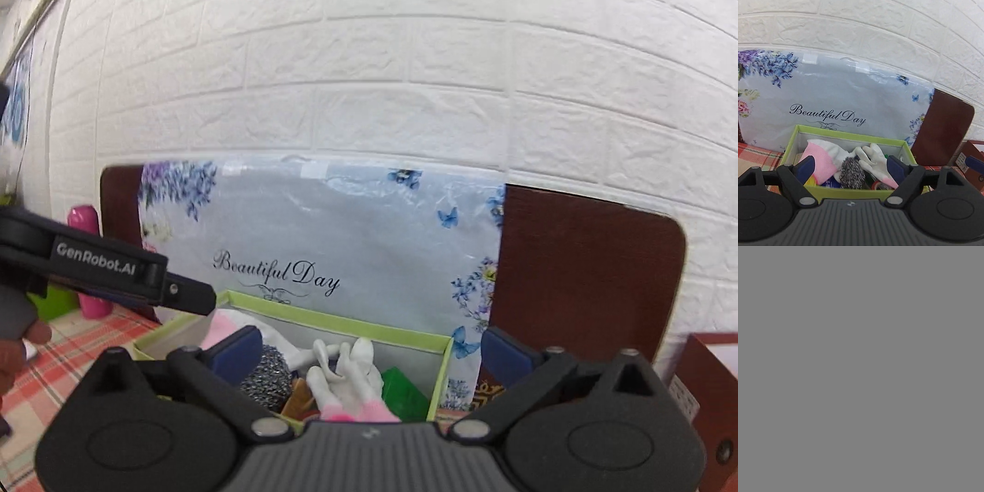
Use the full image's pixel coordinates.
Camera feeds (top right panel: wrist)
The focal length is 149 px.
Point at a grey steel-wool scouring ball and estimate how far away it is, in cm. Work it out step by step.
Pixel: (852, 173)
Endpoints: (840, 173), (864, 173)
Size in the image = 864 - 840 = 24 px
True size ≈ 4.4 cm
Depth = focal length * true size / size in the image = 149 * 4.4 / 24 = 27.3 cm
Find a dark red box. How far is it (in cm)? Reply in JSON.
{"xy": [971, 177], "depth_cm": 36.7}
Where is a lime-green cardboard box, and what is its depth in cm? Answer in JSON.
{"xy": [852, 190], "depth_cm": 21.5}
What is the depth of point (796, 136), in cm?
32.0
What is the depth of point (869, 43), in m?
0.28
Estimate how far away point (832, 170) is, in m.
0.27
